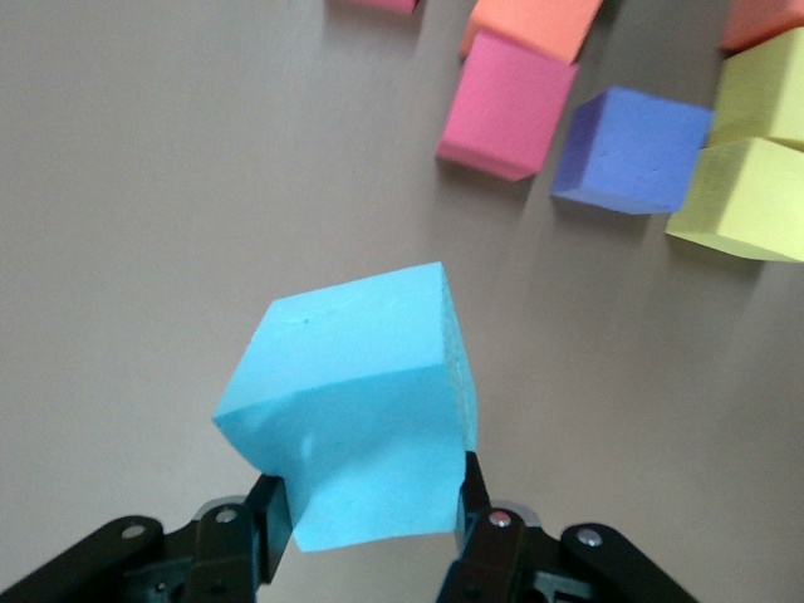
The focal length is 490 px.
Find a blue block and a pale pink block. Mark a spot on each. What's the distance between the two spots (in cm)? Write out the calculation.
Blue block: pixel (630, 157), depth: about 27.8 cm
Pale pink block: pixel (511, 93), depth: about 27.1 cm
Difference in the image plane: about 7.7 cm
Depth difference = 27.8 - 27.1 = 0.7 cm
Straight-line distance = sqrt(difference in the image plane^2 + depth difference^2) = sqrt(7.7^2 + 0.7^2) = 7.7 cm
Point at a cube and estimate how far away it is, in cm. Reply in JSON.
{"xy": [744, 207], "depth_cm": 28.5}
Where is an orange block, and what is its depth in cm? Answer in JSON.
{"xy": [548, 25], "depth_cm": 26.5}
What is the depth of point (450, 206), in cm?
34.0
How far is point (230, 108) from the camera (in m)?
0.324
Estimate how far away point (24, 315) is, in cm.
34.4
